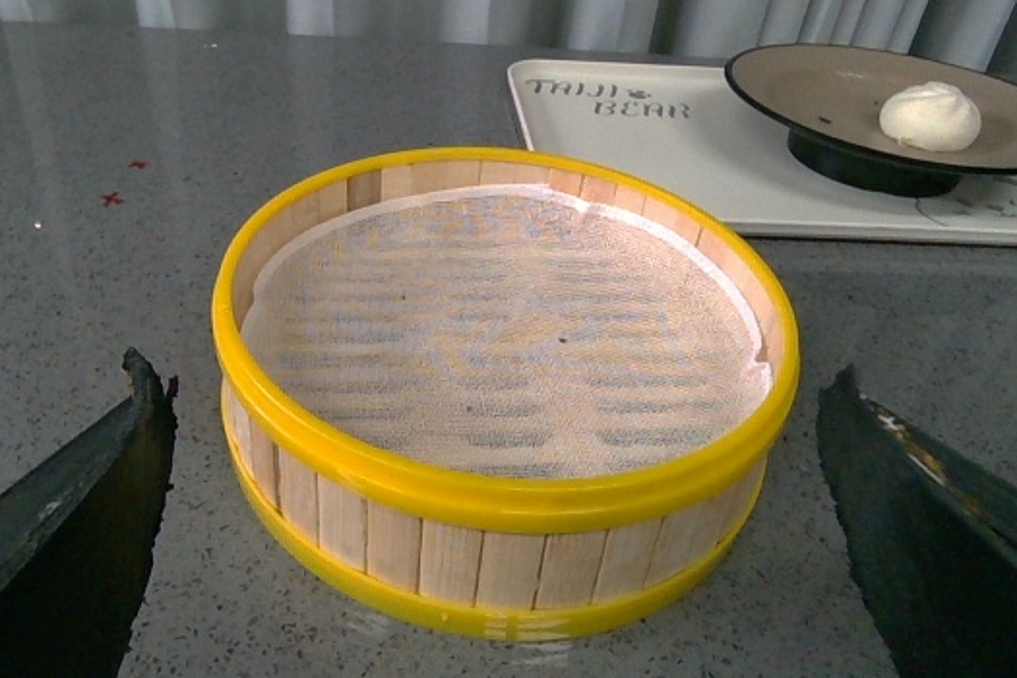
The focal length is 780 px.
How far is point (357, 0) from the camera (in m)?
0.73
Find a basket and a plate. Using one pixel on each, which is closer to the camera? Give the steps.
Basket: at (500, 553), depth ≈ 21.7 cm
Plate: at (828, 92), depth ≈ 58.3 cm
Comparison: 21.7 < 58.3
Answer: basket
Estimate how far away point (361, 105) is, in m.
0.61
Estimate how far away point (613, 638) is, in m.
0.25
